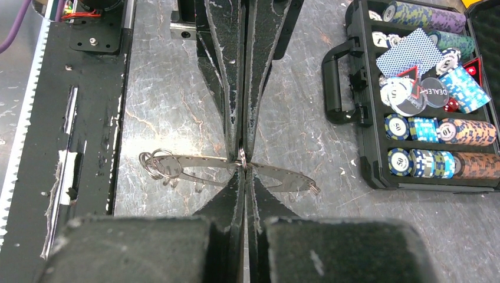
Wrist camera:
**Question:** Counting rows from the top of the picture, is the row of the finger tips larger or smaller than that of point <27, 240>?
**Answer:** smaller

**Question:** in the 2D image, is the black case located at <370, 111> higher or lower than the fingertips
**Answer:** higher

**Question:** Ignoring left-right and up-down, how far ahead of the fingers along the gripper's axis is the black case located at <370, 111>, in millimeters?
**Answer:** approximately 188mm

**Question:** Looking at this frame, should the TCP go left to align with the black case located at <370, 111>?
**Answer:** no

